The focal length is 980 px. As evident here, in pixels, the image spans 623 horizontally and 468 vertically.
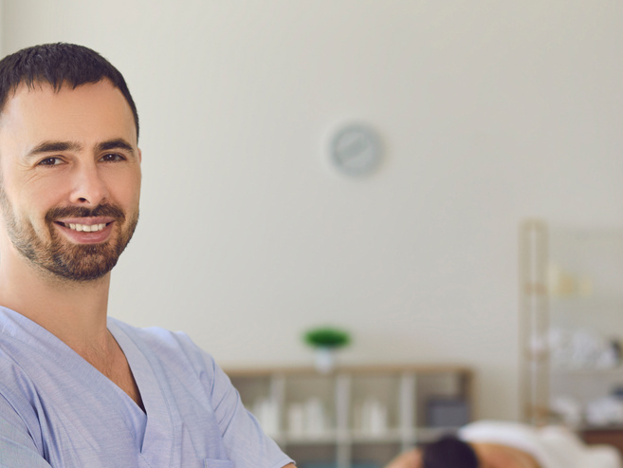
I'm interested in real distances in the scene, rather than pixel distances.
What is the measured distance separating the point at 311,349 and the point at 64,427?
4624 mm

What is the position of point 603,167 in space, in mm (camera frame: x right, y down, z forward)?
(1729, -389, 5951)

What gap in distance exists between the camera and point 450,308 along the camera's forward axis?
5.72 metres

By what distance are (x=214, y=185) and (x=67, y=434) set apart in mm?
4553

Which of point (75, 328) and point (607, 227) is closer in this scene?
point (75, 328)

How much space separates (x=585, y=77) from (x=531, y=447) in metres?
3.21

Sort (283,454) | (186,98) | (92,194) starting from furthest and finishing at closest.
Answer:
(186,98) > (283,454) > (92,194)

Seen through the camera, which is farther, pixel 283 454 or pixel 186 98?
pixel 186 98

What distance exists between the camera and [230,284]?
549 centimetres

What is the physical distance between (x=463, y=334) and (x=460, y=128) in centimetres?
120

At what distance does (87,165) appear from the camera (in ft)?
3.30

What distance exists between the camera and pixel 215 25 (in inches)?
216

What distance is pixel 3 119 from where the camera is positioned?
102cm

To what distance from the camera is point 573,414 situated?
5.50 meters

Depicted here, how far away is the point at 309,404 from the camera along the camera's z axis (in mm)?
5291

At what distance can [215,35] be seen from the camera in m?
5.49

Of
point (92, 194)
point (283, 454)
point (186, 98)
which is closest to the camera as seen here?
point (92, 194)

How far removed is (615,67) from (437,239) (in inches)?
59.0

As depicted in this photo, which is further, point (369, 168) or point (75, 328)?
point (369, 168)

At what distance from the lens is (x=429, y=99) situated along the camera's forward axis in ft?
18.9

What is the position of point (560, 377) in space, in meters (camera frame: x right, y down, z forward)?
(1.49, 0.86, 5.90)

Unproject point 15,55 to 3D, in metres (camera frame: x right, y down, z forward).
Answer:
(-0.31, -0.19, 1.03)

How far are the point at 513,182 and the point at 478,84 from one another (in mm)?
605
